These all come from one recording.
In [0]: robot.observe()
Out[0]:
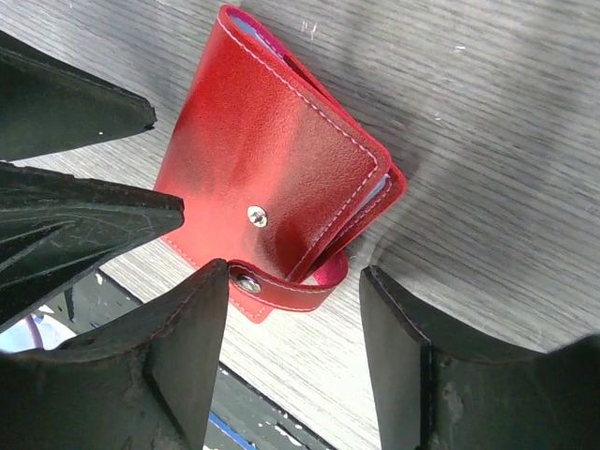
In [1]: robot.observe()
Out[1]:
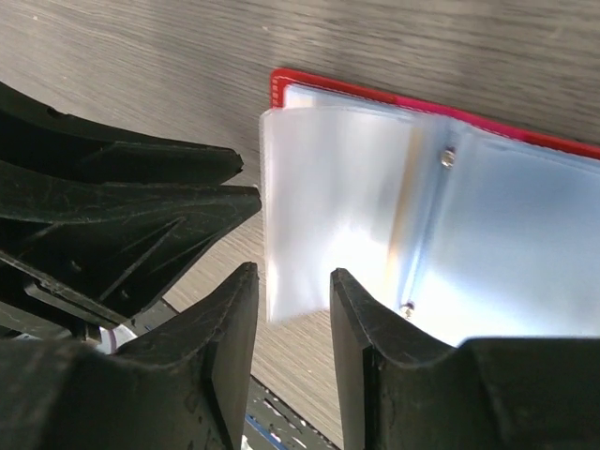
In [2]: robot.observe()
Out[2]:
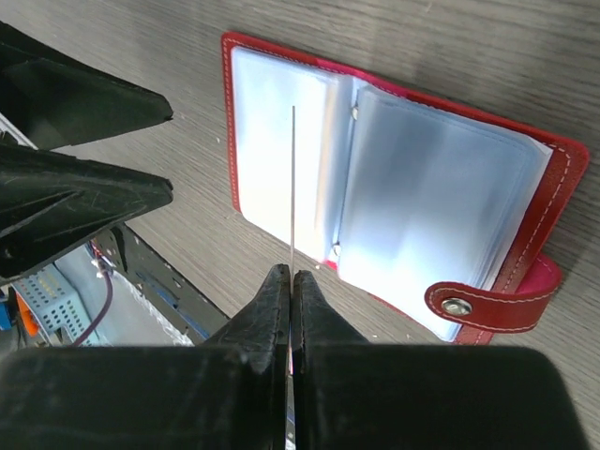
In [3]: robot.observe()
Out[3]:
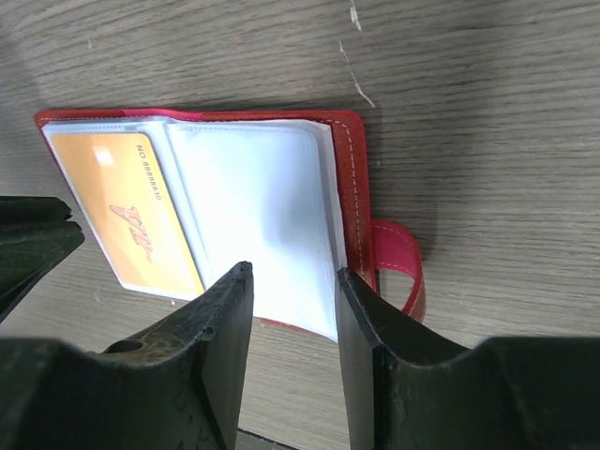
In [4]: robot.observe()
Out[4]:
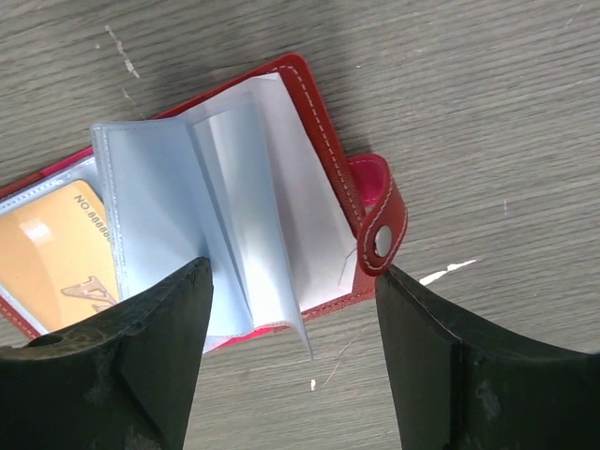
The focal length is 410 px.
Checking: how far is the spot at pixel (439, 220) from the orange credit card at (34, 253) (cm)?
15.7
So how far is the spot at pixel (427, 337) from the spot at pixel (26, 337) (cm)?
18.7
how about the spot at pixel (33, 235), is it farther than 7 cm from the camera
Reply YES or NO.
YES.
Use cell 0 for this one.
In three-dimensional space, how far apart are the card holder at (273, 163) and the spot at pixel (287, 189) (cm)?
1.0
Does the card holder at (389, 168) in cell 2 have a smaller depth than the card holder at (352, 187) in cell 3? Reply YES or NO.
NO.
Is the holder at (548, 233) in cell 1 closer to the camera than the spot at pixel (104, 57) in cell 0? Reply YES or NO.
YES.
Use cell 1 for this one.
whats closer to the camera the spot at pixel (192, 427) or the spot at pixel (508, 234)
spot at pixel (192, 427)
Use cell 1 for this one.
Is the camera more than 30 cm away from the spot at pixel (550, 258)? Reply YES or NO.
NO.
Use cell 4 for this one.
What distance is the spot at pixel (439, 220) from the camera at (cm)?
16.4
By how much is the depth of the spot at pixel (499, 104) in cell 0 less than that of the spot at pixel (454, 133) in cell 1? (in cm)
2.2
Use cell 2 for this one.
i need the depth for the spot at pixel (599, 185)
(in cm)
11.8
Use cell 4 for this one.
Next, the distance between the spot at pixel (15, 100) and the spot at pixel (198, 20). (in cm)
6.9
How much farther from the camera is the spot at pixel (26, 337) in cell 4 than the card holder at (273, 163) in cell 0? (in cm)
5.5
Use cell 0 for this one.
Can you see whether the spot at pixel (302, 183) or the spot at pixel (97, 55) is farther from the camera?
spot at pixel (97, 55)
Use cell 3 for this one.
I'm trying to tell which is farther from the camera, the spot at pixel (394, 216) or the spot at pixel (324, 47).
spot at pixel (394, 216)
